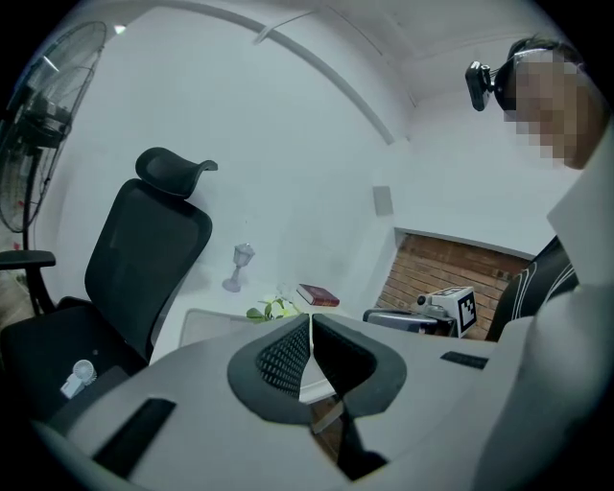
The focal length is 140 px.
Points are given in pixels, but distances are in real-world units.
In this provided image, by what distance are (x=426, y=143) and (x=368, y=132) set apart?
0.59 meters

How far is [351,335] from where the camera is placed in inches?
2.81

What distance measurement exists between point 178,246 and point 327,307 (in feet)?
2.32

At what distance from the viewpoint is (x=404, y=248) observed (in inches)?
38.88

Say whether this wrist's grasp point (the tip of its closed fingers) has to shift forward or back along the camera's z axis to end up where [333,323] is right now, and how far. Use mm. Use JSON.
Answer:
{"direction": "back", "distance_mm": 23}

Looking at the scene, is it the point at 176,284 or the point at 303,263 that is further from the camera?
the point at 303,263

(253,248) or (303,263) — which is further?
(303,263)

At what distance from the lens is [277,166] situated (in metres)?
0.65

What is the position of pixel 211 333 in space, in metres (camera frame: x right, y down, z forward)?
(-0.201, 0.185, 0.240)

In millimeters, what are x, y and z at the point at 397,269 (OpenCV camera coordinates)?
(669, 193, 978)

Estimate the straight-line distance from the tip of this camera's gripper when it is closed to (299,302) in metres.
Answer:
0.61

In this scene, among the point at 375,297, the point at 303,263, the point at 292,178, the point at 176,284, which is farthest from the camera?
the point at 375,297

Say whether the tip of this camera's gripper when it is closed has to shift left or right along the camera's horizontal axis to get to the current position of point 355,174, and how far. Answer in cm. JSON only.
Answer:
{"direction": "right", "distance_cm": 30.5}

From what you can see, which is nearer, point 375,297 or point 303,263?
point 303,263

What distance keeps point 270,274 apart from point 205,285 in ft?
1.11

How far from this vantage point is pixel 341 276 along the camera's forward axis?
0.98 metres

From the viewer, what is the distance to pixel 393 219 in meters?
0.95

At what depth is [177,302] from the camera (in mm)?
282

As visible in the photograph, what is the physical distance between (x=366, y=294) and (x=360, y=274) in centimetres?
14.8

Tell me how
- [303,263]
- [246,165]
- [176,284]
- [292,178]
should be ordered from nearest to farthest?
[176,284] → [246,165] → [292,178] → [303,263]

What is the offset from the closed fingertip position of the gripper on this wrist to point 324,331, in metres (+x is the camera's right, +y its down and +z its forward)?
(0.003, 0.004, -0.023)

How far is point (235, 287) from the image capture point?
1.658ft

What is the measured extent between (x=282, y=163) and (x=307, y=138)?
0.704ft

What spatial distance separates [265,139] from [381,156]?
2.939ft

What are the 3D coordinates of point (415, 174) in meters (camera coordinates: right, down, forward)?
(0.869, -0.570, 0.944)

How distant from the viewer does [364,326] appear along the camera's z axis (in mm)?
78

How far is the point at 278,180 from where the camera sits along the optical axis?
664 mm
